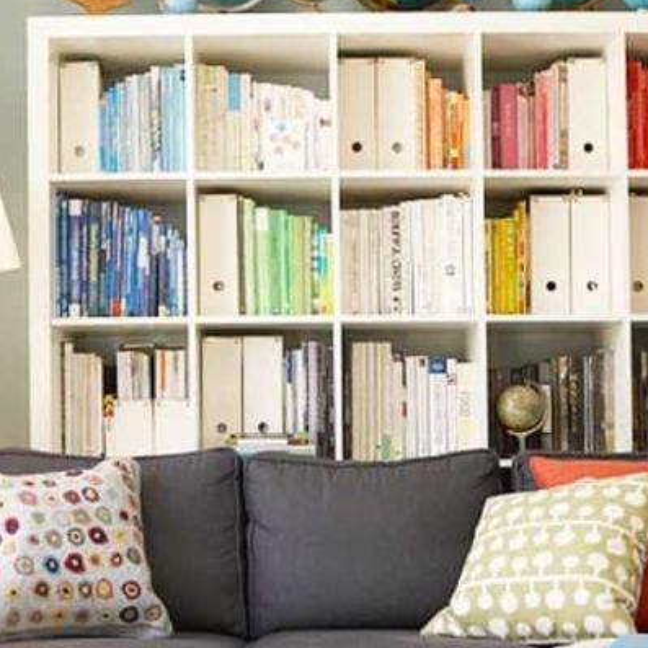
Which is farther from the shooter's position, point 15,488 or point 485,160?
point 485,160

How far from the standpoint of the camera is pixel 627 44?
4.54m

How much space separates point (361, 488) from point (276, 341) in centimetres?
69

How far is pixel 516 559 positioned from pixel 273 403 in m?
1.15

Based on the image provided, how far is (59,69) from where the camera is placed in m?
4.61

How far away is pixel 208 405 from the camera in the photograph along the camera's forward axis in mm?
4552

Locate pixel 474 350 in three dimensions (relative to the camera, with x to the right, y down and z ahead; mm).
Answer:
(383, 66, 4513)

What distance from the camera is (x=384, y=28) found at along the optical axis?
176 inches

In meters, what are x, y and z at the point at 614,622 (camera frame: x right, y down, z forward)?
(0.56, 0.57, 3.37)

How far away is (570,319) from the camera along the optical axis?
4.42m

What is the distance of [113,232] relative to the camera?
4543mm

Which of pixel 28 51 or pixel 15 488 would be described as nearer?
pixel 15 488

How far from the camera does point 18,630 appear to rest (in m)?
3.56

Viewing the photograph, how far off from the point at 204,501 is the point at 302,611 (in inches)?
13.2

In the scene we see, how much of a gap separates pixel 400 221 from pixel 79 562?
1384 mm

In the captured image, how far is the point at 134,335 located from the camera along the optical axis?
479 centimetres

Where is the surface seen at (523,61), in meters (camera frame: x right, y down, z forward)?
(0.53, -0.70, 4.73)

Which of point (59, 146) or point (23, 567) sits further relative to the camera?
point (59, 146)

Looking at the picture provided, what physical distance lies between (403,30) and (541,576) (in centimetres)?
159

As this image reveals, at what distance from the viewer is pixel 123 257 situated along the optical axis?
14.9 feet

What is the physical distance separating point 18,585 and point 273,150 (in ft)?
4.77
